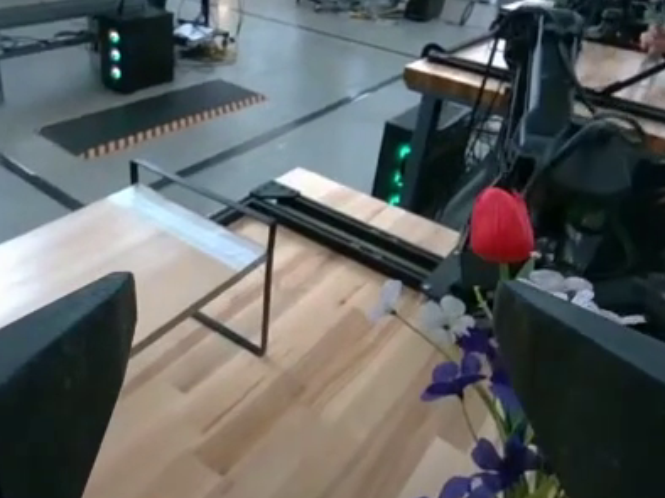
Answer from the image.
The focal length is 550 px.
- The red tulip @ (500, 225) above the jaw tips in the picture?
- yes
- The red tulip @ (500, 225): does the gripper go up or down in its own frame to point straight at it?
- down
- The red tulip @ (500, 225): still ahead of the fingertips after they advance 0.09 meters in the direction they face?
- yes
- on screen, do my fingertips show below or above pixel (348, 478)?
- above
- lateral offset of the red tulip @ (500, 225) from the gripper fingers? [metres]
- 0.126 meters right
